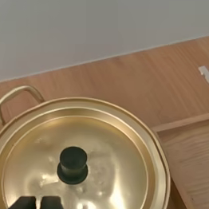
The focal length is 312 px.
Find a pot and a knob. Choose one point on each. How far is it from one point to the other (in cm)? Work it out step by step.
Pot: pixel (76, 206), depth: about 26.3 cm
Knob: pixel (73, 164), depth: about 25.7 cm
Difference in the image plane: about 3.6 cm
Depth difference = 26.3 - 25.7 = 0.6 cm
Total distance = sqrt(difference in the image plane^2 + depth difference^2) = sqrt(3.6^2 + 0.6^2) = 3.6 cm
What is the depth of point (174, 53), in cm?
46.8
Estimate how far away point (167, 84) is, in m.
0.435
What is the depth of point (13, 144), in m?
0.302
